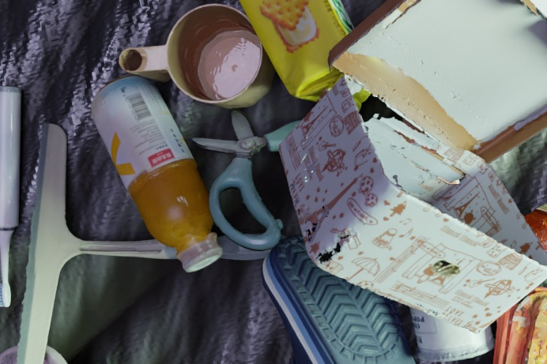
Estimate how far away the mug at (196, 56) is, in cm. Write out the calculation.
Edge pixels: (123, 50), (255, 103)
Physical size ≈ 13.0 cm
Apparent size = √((255 - 123)² + (103 - 50)²) = 142 px
Focal length ≈ 730 px
Depth = focal length × physical size / apparent size = 730 × 13.0 / 142 = 66.8 cm
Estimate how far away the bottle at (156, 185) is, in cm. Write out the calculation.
Edge pixels: (113, 81), (205, 266)
Physical size ≈ 19.1 cm
Apparent size = √((205 - 113)² + (266 - 81)²) = 207 px
Depth = focal length × physical size / apparent size = 730 × 19.1 / 207 = 67.4 cm
